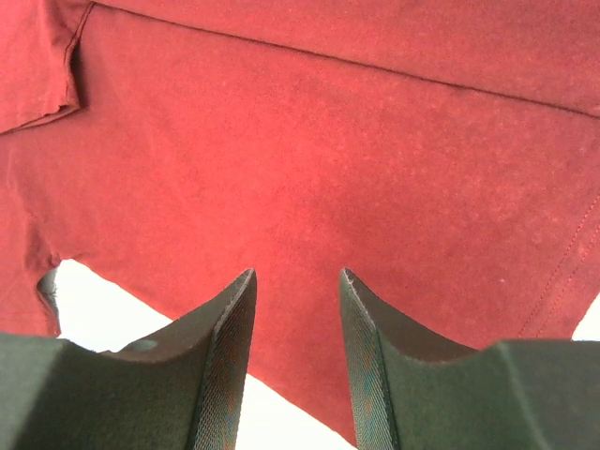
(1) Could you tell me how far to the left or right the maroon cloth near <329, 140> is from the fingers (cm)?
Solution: 1.8 cm to the right, approximately.
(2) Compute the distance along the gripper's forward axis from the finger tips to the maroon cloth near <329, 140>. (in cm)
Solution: Something like 10.1 cm.
